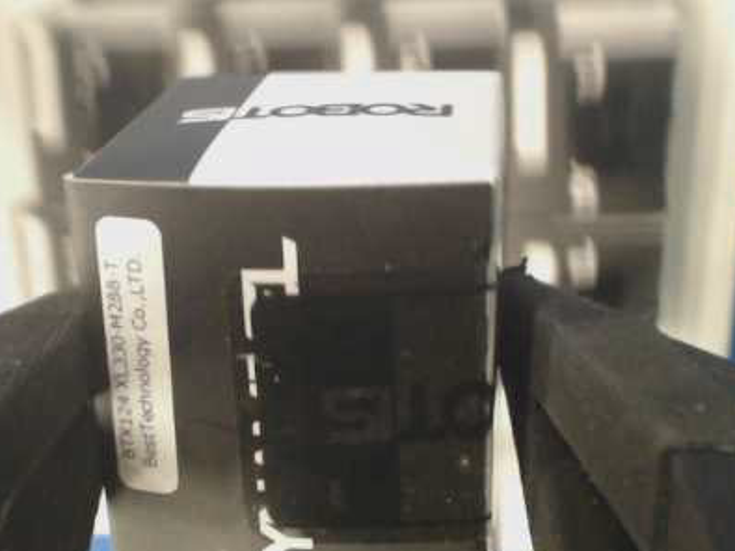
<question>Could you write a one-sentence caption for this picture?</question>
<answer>A robot gripper's view of a ROBOTIS product box against a blurred background.</answer>
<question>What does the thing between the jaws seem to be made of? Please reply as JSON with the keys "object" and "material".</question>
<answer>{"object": "box", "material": "printed cardboard"}</answer>
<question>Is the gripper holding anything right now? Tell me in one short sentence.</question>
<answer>Yes, a small dark box with a white-and-dark top is between its two black jaws.</answer>
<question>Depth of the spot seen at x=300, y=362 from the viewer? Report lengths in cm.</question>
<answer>12.2 cm</answer>
